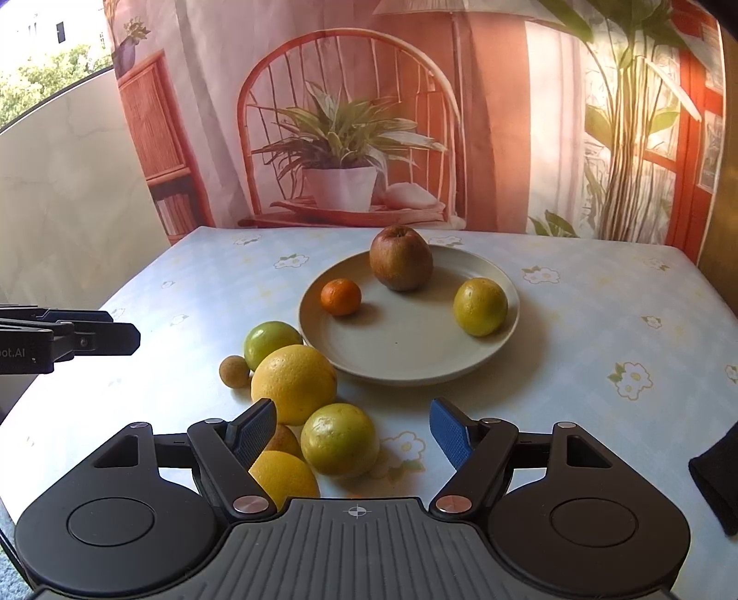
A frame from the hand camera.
### In the picture, is the brown apple @ x=400, y=259 further left or further right than the small tan fruit @ x=234, y=370?
right

### Moving the cream plate @ x=415, y=351 toward the small tan fruit @ x=234, y=370: is that a move to the left or to the right in this view?
left

### Keeping the lemon where it is, which way must the cream plate @ x=415, y=351 be moved to reach it, right or left?
left

### Would the yellow-green citrus @ x=480, y=306 have to shift to the right or to the left to be centred horizontally in the shot?
left

### To get to the small tan fruit @ x=234, y=370, which way along the depth axis does the lemon move, closer to the camera or farther from it?
farther

### Compared to the green apple @ x=270, y=339, is the yellow-green citrus @ x=480, y=306 more to the left or to the right in this photo?
right

### To reach the lemon in this image, which way should the brown apple @ x=400, y=259 go vertically?
down

